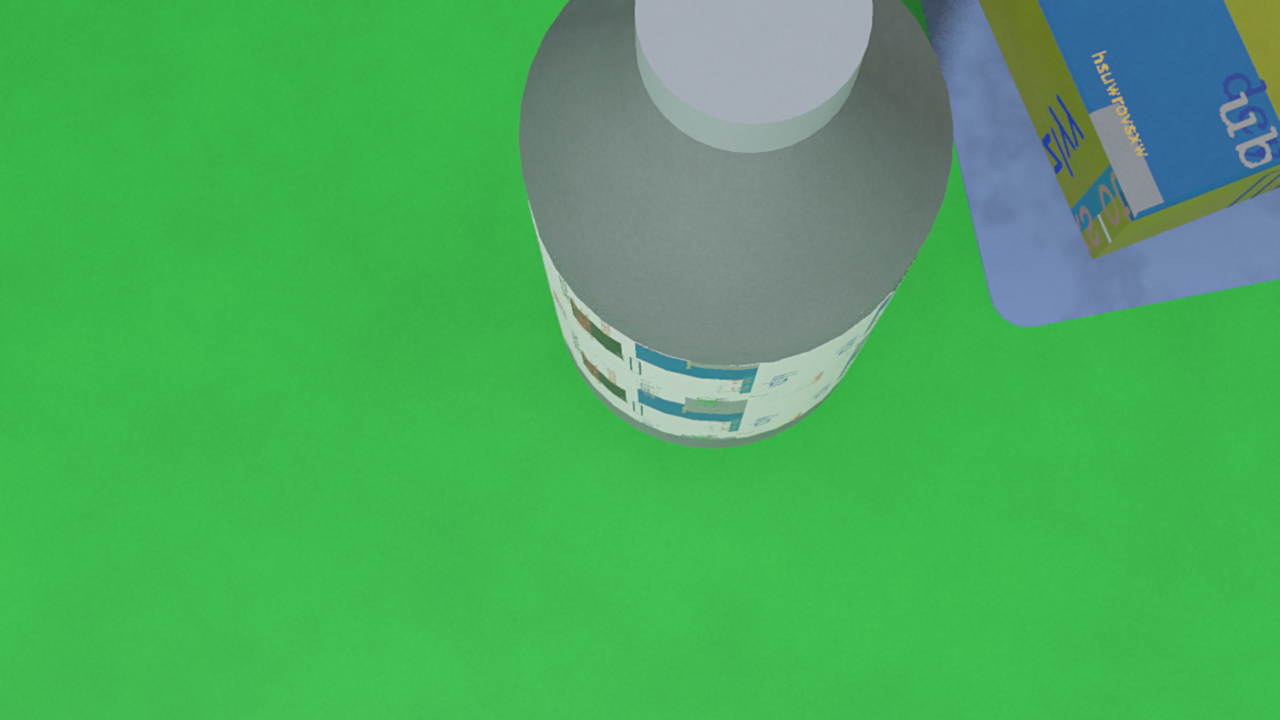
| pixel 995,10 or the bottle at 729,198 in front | The bottle at 729,198. |
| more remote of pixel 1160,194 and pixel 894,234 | Pixel 1160,194. |
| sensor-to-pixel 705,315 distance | 286 millimeters. |
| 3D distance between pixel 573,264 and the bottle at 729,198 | 34 millimeters. |
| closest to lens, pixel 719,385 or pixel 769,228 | Pixel 769,228. |
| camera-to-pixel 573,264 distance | 291 millimeters. |
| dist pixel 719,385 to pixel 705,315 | 44 millimeters. |
